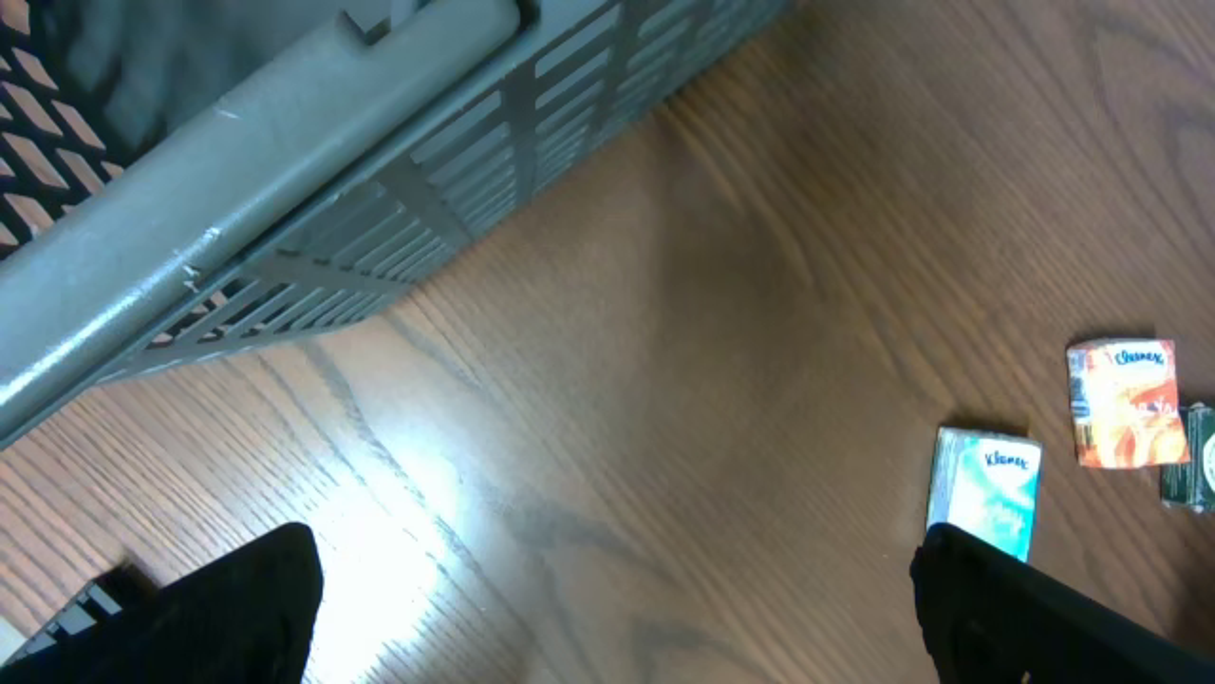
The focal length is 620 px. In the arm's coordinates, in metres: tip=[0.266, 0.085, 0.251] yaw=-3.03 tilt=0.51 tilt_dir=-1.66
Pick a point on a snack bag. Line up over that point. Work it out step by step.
Snack bag: pixel (1124, 369)
Going straight down, the gripper lands at: (558, 421)
Gap right in the image ≈ 0.326 m
Gap up in the image ≈ 0.033 m
Image right, in the arm's axes = (cos(yaw), sin(yaw)) = (cos(-3.03), sin(-3.03)) = (-0.994, -0.111)
Image up, in the arm's axes = (-sin(yaw), cos(yaw)) = (0.111, -0.994)
Move = gap right × image right + gap up × image up = 0.326 × (-0.994, -0.111) + 0.033 × (0.111, -0.994) = (-0.320, -0.069) m
New position = tip + move = (0.266, 0.085) + (-0.320, -0.069) = (-0.054, 0.016) m
Distance to move = √((-0.320)² + (-0.069)²) = 0.327 m
Already lined up (within 0.02 m)? 0.327 ≥ 0.02, so no
